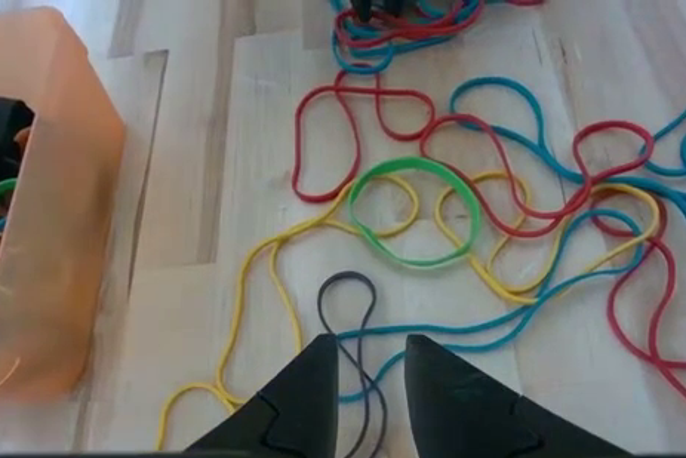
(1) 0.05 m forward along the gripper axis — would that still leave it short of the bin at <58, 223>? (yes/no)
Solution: yes
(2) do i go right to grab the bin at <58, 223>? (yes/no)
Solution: no
